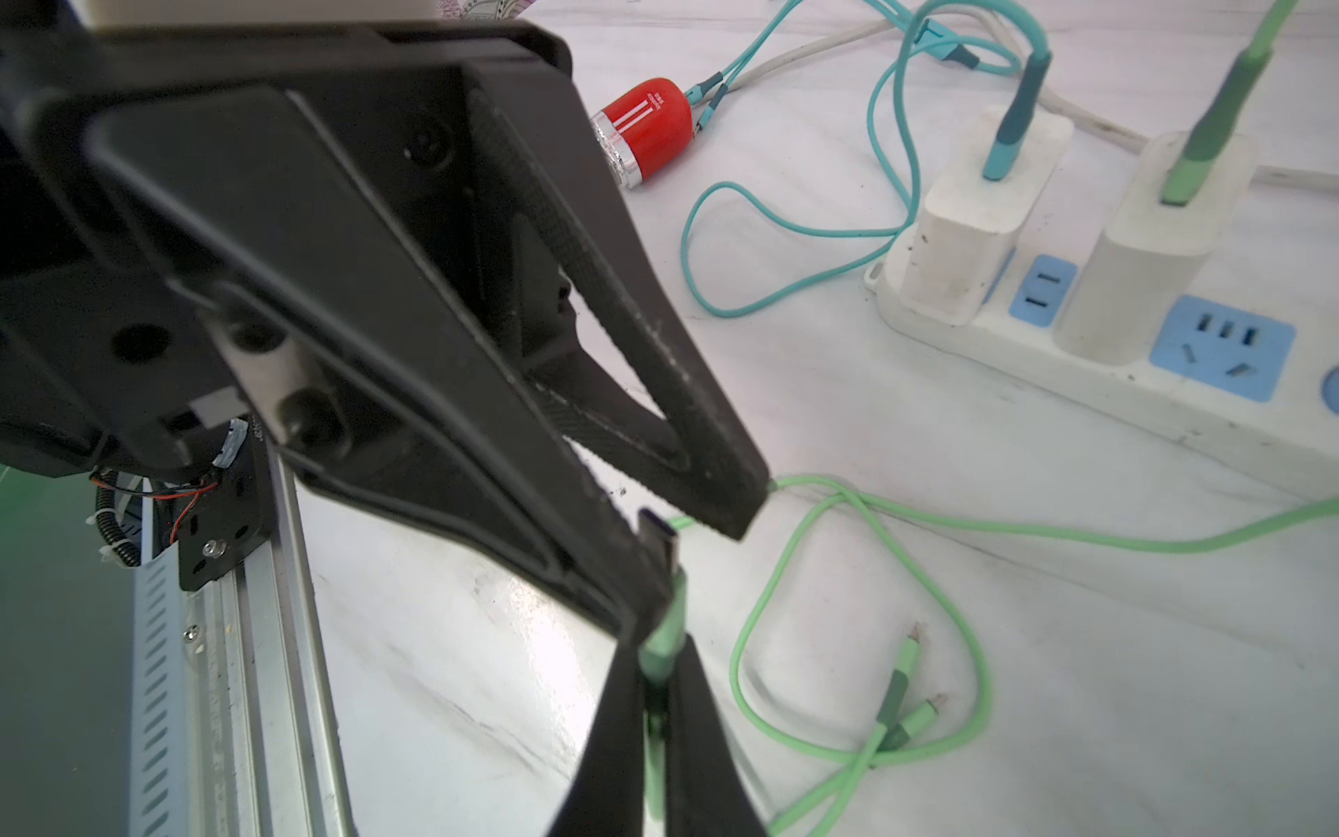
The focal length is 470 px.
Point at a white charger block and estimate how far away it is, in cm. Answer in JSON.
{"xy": [973, 213], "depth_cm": 16.4}
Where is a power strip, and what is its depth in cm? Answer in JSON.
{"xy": [1192, 416], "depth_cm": 17.2}
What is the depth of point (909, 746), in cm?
17.7
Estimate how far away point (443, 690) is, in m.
0.24
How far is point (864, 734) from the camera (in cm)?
18.3
